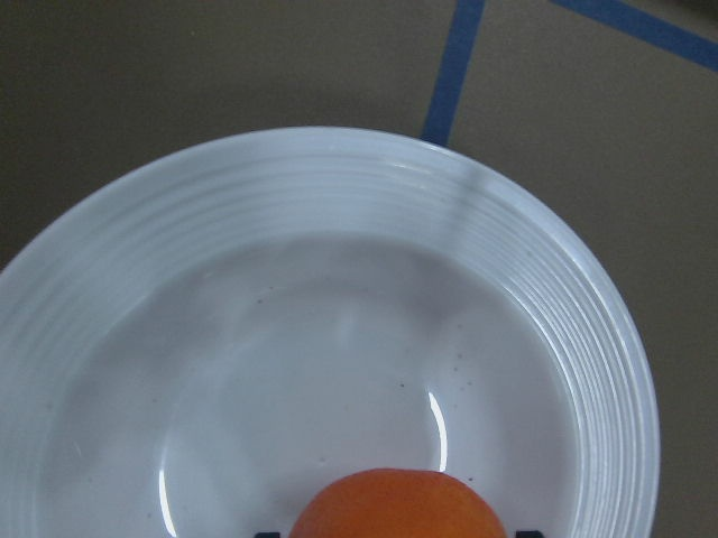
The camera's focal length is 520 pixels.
The camera sees the orange at pixel (398, 509) at a depth of 138 millimeters.
The distance from the camera to the plate at pixel (337, 181) comes out to 145 millimeters.
Going straight from the point at (35, 206) to the plate at pixel (337, 181) covers 95 millimeters.
In this photo, of the point at (80, 59) and the point at (52, 359), the one closer to the camera is the point at (52, 359).
The Euclidean distance from the orange at pixel (398, 509) to the point at (180, 234) measures 93 millimeters.
